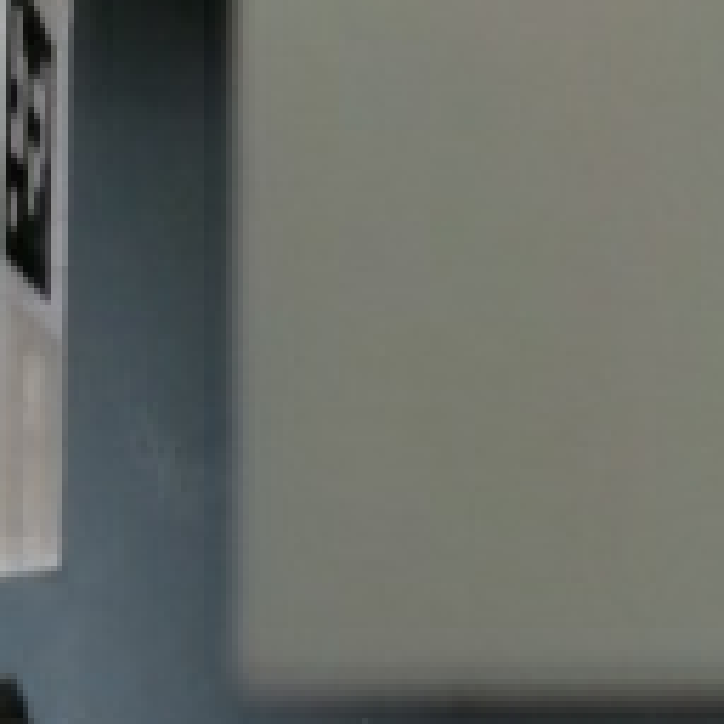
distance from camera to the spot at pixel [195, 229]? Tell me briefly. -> The depth of the spot at pixel [195, 229] is 15.4 cm.
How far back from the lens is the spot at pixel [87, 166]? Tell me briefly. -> The range from the camera to the spot at pixel [87, 166] is 15.2 cm.
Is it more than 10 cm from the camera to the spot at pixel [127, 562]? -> Yes
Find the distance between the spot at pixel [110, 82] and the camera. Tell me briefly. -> From the viewpoint of this photo, the spot at pixel [110, 82] is 14.9 cm away.
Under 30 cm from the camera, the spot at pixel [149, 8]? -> Yes
